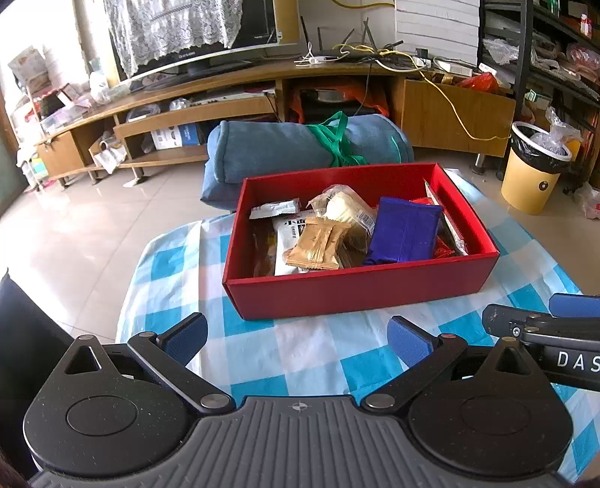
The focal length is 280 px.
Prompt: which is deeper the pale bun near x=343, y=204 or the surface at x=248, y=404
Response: The pale bun near x=343, y=204.

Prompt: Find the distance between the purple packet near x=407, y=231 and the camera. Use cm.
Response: 29.5 cm.

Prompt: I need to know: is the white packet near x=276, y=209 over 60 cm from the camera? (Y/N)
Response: N.

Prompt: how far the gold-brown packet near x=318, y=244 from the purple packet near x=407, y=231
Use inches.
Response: 4.1 in.

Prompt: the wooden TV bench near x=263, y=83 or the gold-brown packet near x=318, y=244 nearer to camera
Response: The gold-brown packet.

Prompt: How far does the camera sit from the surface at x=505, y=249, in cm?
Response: 32.5 cm.

